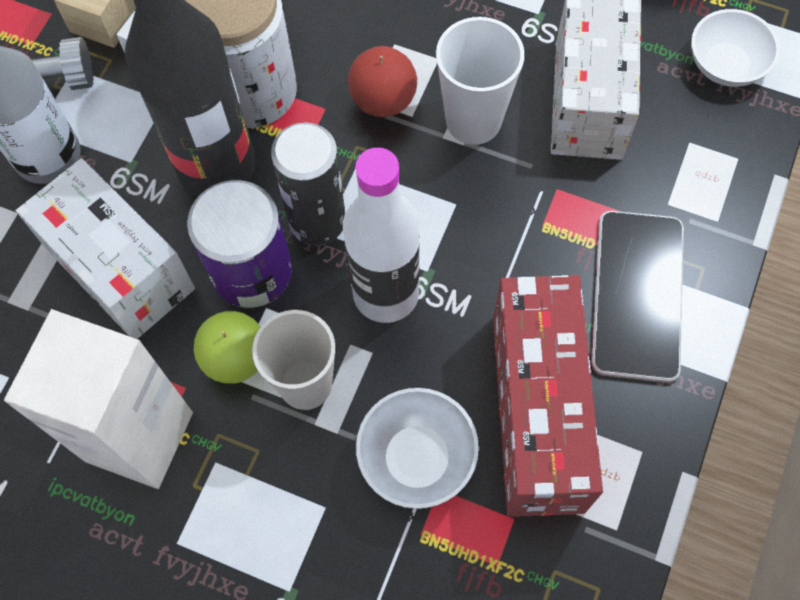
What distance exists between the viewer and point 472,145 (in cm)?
99.0

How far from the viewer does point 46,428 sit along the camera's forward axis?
0.765 meters

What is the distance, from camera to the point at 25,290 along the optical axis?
37.07 inches

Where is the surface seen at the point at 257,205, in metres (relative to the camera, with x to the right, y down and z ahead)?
(-0.116, -0.077, 0.847)

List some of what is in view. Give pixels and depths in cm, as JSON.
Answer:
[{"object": "box", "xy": [101, 398], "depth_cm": 70.5}]

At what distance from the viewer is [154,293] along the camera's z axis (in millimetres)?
886

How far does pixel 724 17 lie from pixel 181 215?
558 millimetres

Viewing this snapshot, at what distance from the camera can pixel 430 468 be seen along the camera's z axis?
0.872 meters

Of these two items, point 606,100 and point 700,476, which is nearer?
point 606,100

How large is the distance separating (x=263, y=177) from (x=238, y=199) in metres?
0.136

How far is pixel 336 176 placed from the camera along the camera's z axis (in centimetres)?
86.3

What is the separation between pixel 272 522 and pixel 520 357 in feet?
0.816

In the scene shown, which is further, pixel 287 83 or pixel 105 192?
pixel 287 83

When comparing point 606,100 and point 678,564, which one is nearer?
point 606,100

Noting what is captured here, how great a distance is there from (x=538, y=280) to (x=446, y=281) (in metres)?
0.122

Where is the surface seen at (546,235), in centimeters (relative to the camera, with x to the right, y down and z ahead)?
(13.5, -5.9, 95.4)

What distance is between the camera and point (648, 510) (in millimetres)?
861

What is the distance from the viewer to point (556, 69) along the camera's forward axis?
3.287 ft
